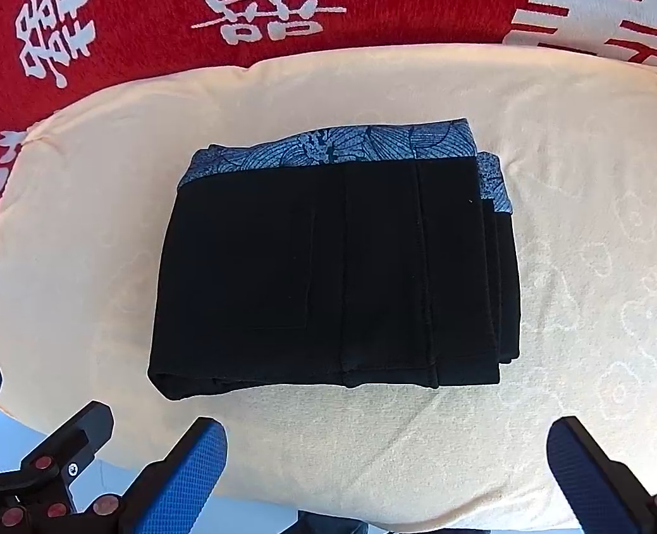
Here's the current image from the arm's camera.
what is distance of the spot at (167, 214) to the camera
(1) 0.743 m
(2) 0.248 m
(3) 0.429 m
(3) 0.429 m

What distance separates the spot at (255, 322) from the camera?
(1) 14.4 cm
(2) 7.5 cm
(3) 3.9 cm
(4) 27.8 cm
(4) 27.8 cm

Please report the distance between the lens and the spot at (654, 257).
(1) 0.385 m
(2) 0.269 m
(2) 0.269 m

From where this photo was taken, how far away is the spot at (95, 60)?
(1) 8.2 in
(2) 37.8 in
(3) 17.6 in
(3) 17.6 in

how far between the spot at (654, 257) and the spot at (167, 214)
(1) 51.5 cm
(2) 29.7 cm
(1) 51.5 cm

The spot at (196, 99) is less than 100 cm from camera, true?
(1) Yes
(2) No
(1) Yes

